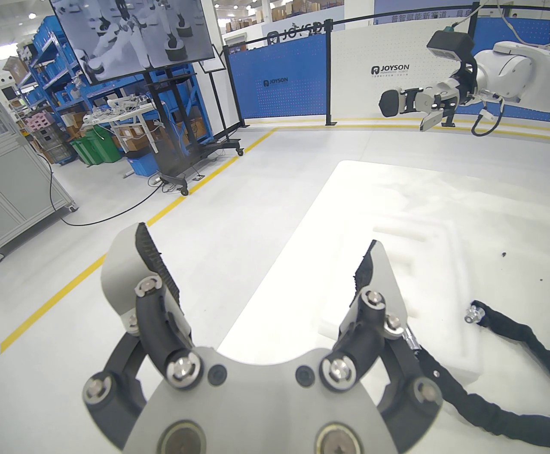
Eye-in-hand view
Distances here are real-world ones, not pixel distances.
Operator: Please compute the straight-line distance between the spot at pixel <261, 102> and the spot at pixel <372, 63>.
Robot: ~1.59 metres
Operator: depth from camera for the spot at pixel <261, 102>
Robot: It's 3.17 metres away.
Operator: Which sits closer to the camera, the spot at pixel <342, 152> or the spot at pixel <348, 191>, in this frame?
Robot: The spot at pixel <348, 191> is nearer.
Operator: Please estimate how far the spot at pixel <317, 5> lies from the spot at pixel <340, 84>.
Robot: The distance is about 1.08 metres.
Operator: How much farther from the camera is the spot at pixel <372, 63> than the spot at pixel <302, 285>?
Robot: 1.85 metres, approximately.
